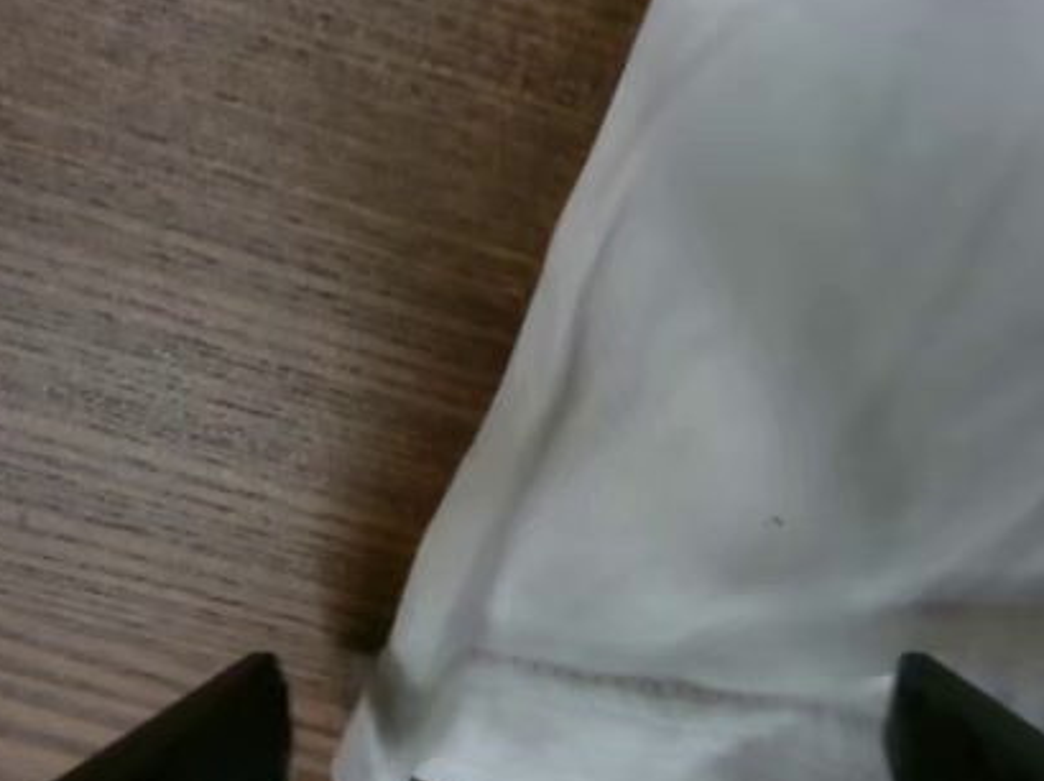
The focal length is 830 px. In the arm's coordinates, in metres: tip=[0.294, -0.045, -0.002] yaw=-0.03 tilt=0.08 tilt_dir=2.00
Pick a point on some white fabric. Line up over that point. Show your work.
White fabric: at (955, 396)
Where the gripper would land: (591, 653)
Error right in the picture: about 0.039 m
Error up in the picture: about 0.034 m
Picture right, in the arm's axes = (cos(yaw), sin(yaw)) = (cos(-0.03), sin(-0.03)) = (1.000, -0.030)
Picture up, in the arm's axes = (-sin(yaw), cos(yaw)) = (0.030, 1.000)
Move = error right * picture right + error up * picture up = 0.039 * (1.000, -0.030) + 0.034 * (0.030, 1.000) = (0.040, 0.033) m
New position = tip + move = (0.294, -0.045) + (0.040, 0.033) = (0.334, -0.012) m
Distance to move = sqrt(0.040^2 + 0.033^2) = 0.052 m
Lined up already (within 0.02 m)? 0.052 >= 0.02, so no
